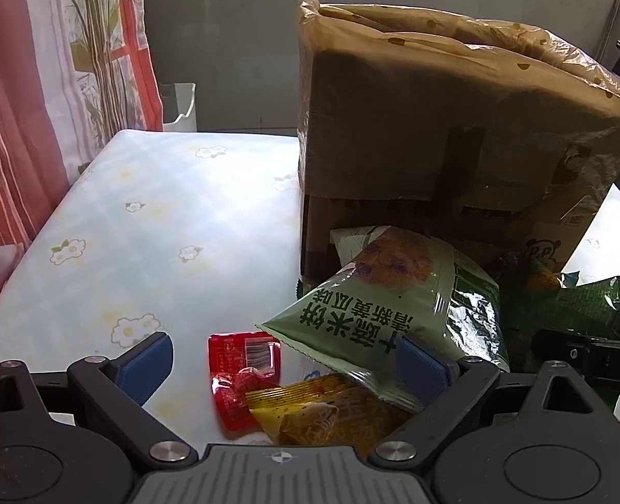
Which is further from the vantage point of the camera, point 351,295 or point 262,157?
point 262,157

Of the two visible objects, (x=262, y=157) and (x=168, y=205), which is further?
(x=262, y=157)

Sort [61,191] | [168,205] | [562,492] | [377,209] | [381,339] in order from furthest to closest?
[61,191] > [168,205] > [377,209] > [381,339] > [562,492]

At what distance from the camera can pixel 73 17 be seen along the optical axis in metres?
0.413

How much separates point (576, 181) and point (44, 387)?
37.3 cm

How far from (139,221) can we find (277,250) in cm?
16.3

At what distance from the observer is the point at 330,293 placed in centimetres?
20.0

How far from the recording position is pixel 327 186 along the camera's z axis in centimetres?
28.5

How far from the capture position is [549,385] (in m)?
0.078

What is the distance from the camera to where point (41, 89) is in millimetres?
387

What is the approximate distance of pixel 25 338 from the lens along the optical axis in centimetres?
28.1

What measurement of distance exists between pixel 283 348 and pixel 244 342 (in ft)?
0.104

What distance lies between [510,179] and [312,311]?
0.651ft

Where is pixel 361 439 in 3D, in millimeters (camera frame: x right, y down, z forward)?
(29, 100, 188)

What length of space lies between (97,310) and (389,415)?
0.887 feet

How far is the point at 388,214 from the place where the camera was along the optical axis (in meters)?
0.302

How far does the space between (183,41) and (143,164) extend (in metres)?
1.058

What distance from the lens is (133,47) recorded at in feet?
2.068

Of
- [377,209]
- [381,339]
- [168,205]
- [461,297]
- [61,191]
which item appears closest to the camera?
[381,339]

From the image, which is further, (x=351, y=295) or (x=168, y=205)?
(x=168, y=205)

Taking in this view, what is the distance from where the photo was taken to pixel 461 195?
284 millimetres

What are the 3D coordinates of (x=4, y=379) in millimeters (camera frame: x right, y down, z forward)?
(-77, 33, 71)

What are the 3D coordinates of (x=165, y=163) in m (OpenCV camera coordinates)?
(-0.196, -0.121, 0.491)
